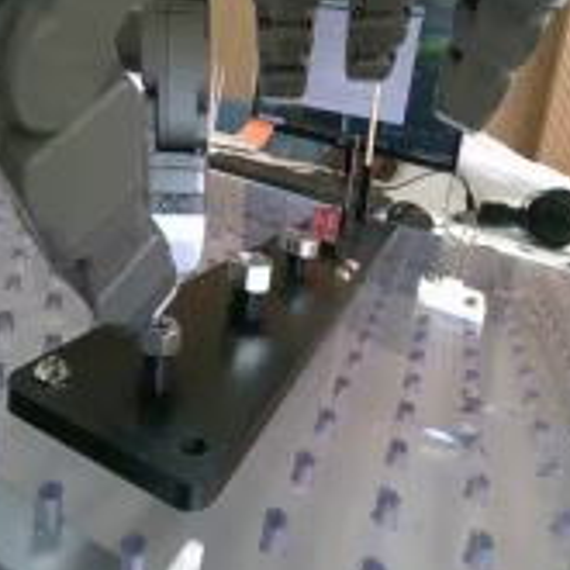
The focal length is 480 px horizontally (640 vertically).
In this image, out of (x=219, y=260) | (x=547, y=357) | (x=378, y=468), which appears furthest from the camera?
(x=219, y=260)

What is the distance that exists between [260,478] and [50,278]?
0.467ft

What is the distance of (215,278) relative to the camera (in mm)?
240

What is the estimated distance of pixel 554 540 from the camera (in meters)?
0.138

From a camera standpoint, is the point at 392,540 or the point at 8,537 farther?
the point at 392,540

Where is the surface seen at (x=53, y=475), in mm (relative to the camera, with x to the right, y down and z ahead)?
(-59, 37, 119)

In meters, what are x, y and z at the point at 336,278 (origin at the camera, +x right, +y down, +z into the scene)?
(0.030, -0.003, 0.278)

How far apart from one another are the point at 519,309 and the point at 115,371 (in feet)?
0.910

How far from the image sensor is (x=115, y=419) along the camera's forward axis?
13.1cm

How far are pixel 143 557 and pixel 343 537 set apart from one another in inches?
1.96

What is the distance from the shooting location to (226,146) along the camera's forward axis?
1580mm

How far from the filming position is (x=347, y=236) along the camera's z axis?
1.253 ft

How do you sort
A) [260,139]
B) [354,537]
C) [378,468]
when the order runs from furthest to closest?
[260,139]
[378,468]
[354,537]

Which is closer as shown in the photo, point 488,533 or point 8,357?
point 488,533

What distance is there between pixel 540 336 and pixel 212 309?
19.9 cm

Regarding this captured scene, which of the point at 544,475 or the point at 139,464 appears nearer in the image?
the point at 139,464

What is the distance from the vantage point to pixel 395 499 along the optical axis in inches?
5.39

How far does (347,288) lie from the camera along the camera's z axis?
10.56 inches

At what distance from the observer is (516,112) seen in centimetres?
265.2

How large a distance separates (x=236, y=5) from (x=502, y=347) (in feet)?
10.336

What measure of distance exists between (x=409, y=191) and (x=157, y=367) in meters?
1.247

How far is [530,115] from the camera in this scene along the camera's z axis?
8.637ft

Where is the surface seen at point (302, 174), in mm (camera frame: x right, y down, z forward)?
(43, -213, 1204)
